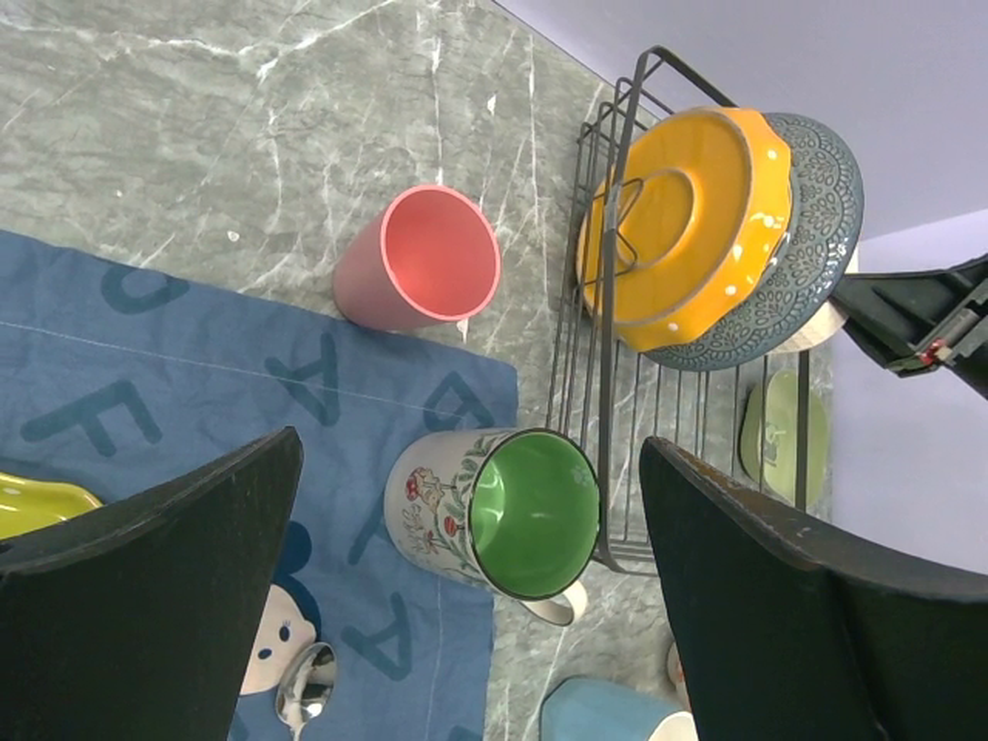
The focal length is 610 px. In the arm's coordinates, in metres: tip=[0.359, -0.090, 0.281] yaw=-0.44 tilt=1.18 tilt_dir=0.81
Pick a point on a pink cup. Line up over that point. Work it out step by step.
Pink cup: pixel (423, 266)
Spot straight below the gripper: (216, 466)
Offset right in the image: about 0.108 m
Offset up in the image: about 0.136 m
Image right, in the arm's axes = (cos(yaw), sin(yaw)) = (cos(-0.44), sin(-0.44)) = (0.905, -0.426)
Image up, in the arm's axes = (-sin(yaw), cos(yaw)) = (0.426, 0.905)
Move = offset right * image right + offset up * image up = 0.108 * (0.905, -0.426) + 0.136 * (0.426, 0.905) = (0.156, 0.077) m
Target = tip + move = (0.359, -0.090) + (0.156, 0.077) = (0.515, -0.013) m
Distance to move = sqrt(0.156^2 + 0.077^2) = 0.174 m
Lined up to begin with (within 0.02 m)? 0.174 >= 0.02, so no
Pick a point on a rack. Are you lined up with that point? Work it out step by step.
Rack: pixel (612, 400)
Spot straight below the gripper: (216, 466)
Offset right in the image: about 0.239 m
Offset up in the image: about 0.052 m
Image right, in the arm's axes = (cos(yaw), sin(yaw)) = (cos(-0.44), sin(-0.44)) = (0.905, -0.426)
Image up, in the arm's axes = (-sin(yaw), cos(yaw)) = (0.426, 0.905)
Move = offset right * image right + offset up * image up = 0.239 * (0.905, -0.426) + 0.052 * (0.426, 0.905) = (0.238, -0.055) m
Target = tip + move = (0.359, -0.090) + (0.238, -0.055) = (0.597, -0.145) m
Distance to move = sqrt(0.238^2 + (-0.055)^2) = 0.244 m
Lined up (within 0.02 m)? 0.244 >= 0.02, so no
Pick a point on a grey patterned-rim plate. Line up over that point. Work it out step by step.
Grey patterned-rim plate: pixel (800, 284)
Spot straight below the gripper: (216, 466)
Offset right in the image: about 0.317 m
Offset up in the image: about 0.128 m
Image right, in the arm's axes = (cos(yaw), sin(yaw)) = (cos(-0.44), sin(-0.44)) = (0.905, -0.426)
Image up, in the arm's axes = (-sin(yaw), cos(yaw)) = (0.426, 0.905)
Move = offset right * image right + offset up * image up = 0.317 * (0.905, -0.426) + 0.128 * (0.426, 0.905) = (0.341, -0.019) m
Target = tip + move = (0.359, -0.090) + (0.341, -0.019) = (0.700, -0.109) m
Distance to move = sqrt(0.341^2 + (-0.019)^2) = 0.342 m
Lined up to begin with (within 0.02 m)? 0.342 >= 0.02, so no
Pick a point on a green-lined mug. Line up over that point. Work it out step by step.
Green-lined mug: pixel (491, 510)
Spot straight below the gripper: (216, 466)
Offset right in the image: about 0.189 m
Offset up in the image: about -0.027 m
Image right, in the arm's axes = (cos(yaw), sin(yaw)) = (cos(-0.44), sin(-0.44)) = (0.905, -0.426)
Image up, in the arm's axes = (-sin(yaw), cos(yaw)) = (0.426, 0.905)
Move = offset right * image right + offset up * image up = 0.189 * (0.905, -0.426) + (-0.027) * (0.426, 0.905) = (0.160, -0.105) m
Target = tip + move = (0.359, -0.090) + (0.160, -0.105) = (0.519, -0.195) m
Distance to move = sqrt(0.160^2 + (-0.105)^2) = 0.191 m
Lined up to begin with (within 0.02 m)? 0.191 >= 0.02, so no
